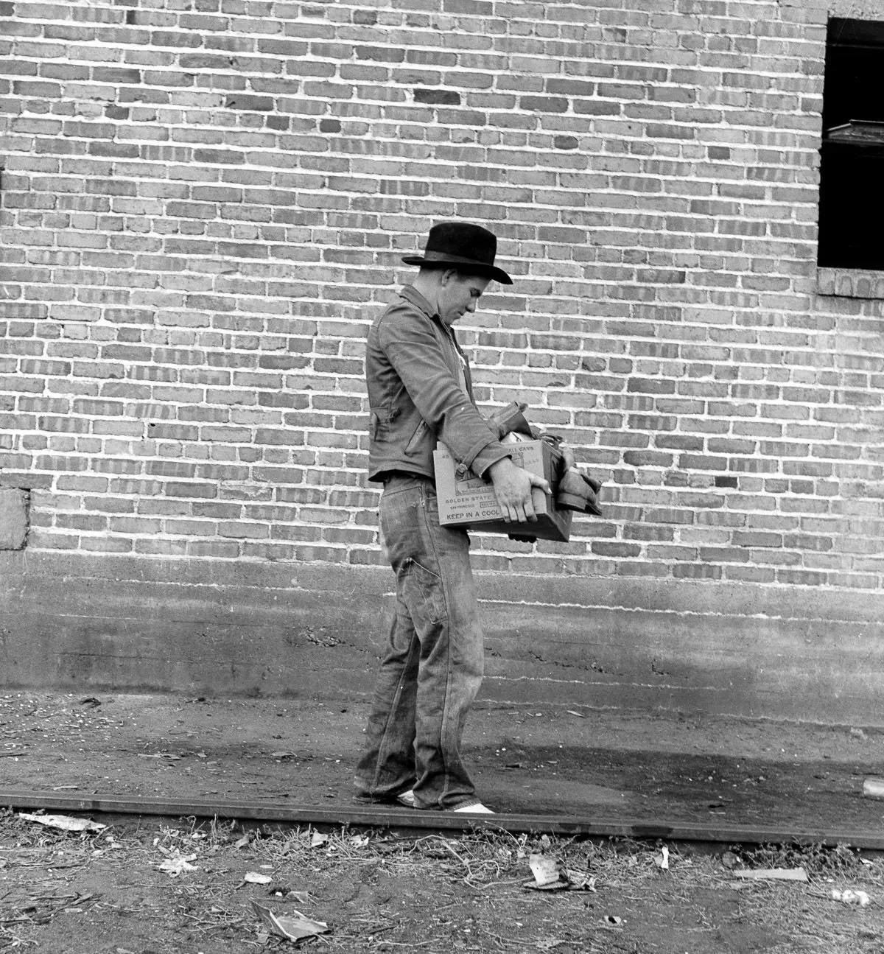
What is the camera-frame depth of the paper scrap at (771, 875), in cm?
390.0
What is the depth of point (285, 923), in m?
3.31
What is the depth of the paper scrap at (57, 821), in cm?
399.8
